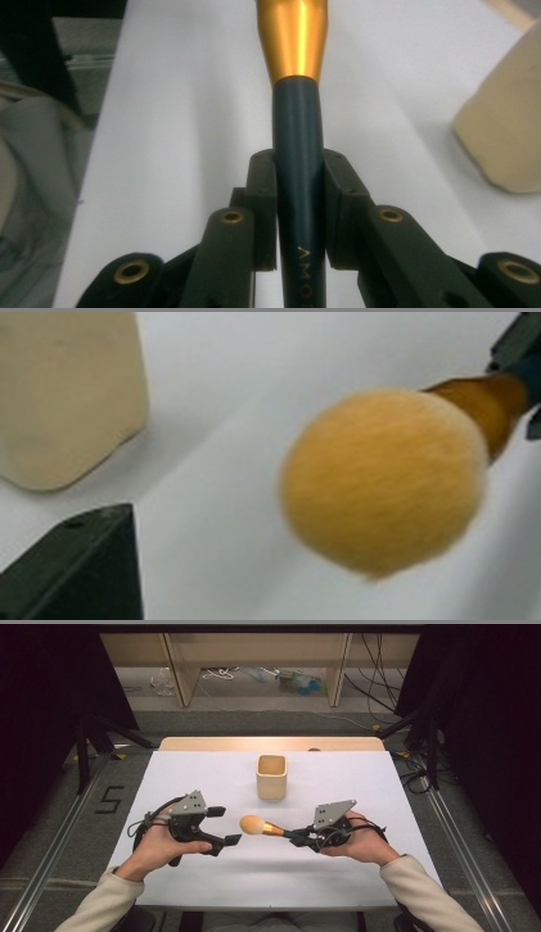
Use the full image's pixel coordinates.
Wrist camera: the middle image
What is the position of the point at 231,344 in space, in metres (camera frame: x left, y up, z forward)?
(0.024, 0.078, 0.394)

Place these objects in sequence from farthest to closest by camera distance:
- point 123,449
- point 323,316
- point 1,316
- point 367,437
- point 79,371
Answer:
point 323,316
point 123,449
point 79,371
point 1,316
point 367,437

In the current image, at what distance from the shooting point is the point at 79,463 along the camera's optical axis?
0.965ft

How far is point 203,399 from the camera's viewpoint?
356 millimetres

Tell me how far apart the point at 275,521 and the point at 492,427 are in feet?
0.485

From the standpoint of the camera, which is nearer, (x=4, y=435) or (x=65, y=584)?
(x=65, y=584)

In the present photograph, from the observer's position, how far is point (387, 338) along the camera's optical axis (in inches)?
15.93

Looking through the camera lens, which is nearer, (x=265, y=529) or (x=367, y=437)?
(x=367, y=437)

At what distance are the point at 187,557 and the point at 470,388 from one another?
0.158 metres

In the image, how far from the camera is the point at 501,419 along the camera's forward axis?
167mm

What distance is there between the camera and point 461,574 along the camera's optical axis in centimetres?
27.3

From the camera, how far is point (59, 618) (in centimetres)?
7.3

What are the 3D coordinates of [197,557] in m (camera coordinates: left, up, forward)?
(0.032, -0.042, 0.278)

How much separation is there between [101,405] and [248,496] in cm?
8.2

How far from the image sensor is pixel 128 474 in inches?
12.36

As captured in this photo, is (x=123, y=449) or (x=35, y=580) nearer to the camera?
(x=35, y=580)

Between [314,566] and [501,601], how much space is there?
86 mm

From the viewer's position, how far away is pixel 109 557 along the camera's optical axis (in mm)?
86

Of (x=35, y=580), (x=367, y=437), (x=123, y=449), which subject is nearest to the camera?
(x=35, y=580)

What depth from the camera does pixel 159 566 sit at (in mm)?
275

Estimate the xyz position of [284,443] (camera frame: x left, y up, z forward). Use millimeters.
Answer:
(-8, 12, 332)

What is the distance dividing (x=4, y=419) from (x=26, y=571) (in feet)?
0.659

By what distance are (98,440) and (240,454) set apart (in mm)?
72
